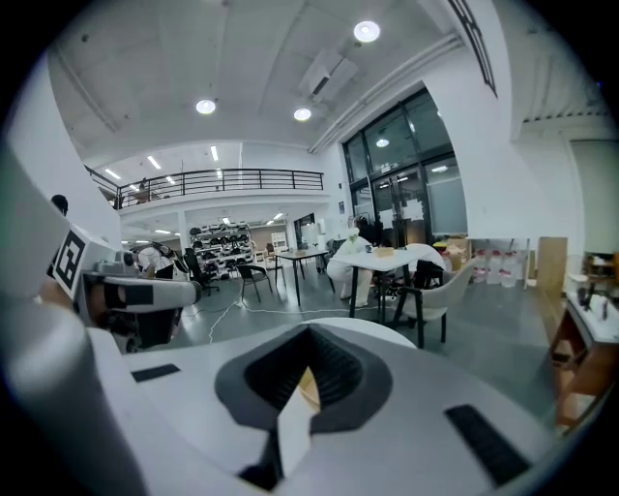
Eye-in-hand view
**Is pixel (215, 206) farther from the camera than pixel (240, 267), or is it the other way around?**
pixel (215, 206)

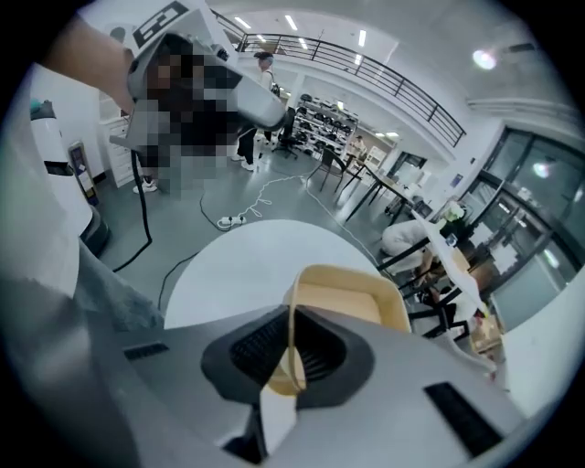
**Is pixel (292, 143) farther from the camera than pixel (228, 281), or is it the other way around?**
pixel (292, 143)

